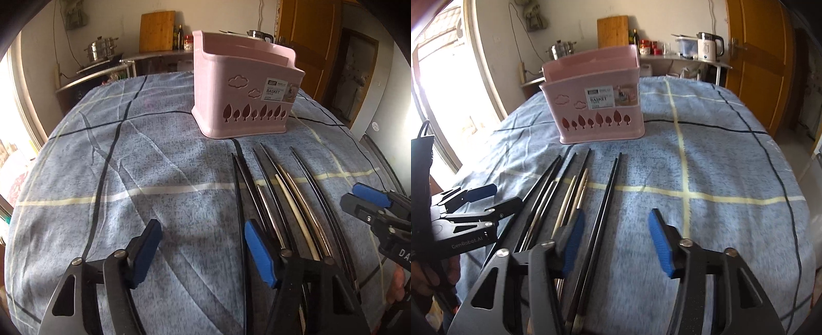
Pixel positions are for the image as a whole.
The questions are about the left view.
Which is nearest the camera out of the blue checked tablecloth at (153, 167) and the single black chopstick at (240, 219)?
The single black chopstick
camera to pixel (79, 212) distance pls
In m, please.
~0.125 m
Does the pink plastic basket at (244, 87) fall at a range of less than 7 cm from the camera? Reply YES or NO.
NO
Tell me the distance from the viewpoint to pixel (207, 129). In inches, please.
~8.1 in
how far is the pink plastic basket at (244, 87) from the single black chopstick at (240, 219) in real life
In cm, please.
~14.6 cm
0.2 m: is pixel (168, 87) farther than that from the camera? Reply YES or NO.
YES
